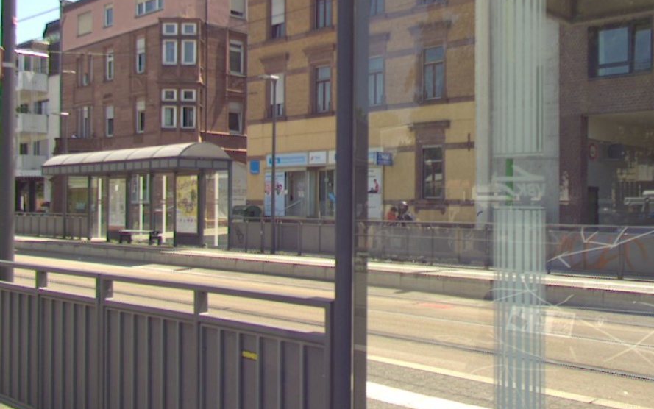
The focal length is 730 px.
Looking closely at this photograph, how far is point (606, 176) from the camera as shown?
2565cm

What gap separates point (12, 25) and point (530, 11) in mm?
4106

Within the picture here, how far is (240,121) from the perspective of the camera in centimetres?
4352

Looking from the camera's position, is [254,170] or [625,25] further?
[254,170]

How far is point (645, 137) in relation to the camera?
27.5 m

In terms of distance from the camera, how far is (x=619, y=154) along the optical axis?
81.1ft

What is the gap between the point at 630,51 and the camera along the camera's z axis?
22.9 m

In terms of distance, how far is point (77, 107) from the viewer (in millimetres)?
48253

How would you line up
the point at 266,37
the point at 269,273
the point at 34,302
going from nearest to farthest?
the point at 34,302, the point at 269,273, the point at 266,37

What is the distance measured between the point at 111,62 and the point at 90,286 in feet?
111

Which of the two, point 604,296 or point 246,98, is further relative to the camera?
point 246,98

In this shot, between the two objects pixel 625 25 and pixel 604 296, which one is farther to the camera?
pixel 625 25

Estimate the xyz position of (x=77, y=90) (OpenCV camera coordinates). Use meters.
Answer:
(-16.13, -7.24, 48.17)

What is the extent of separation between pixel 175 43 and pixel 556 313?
3326 centimetres

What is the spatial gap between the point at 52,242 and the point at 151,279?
12.6 metres

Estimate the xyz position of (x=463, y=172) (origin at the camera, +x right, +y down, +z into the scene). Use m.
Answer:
(5.12, -1.17, 27.12)

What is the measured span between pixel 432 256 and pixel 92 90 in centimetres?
3612

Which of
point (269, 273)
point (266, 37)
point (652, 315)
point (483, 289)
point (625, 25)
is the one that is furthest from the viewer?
point (266, 37)

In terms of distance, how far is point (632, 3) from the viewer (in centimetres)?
362

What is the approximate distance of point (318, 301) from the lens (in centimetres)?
1238

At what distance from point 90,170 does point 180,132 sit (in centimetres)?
1727

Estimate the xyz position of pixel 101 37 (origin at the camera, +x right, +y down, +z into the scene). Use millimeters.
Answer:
(-13982, -10160, 46034)

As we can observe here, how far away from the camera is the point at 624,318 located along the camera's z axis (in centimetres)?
1047
